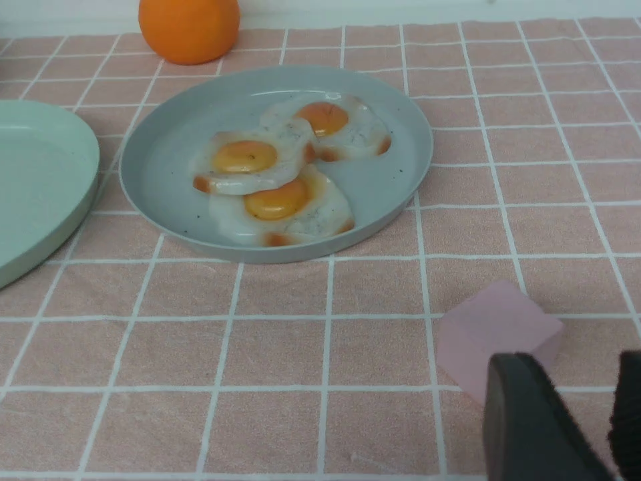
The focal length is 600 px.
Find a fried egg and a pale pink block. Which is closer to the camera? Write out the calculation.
Fried egg: at (292, 214), depth ≈ 33.3 cm
Pale pink block: at (497, 323), depth ≈ 23.9 cm
Depths: 23.9 < 33.3
Closer to the camera: pale pink block
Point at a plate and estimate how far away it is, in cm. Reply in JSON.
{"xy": [224, 104], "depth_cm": 42.0}
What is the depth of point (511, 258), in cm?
31.3
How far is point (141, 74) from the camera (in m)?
0.473
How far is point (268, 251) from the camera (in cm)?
30.6
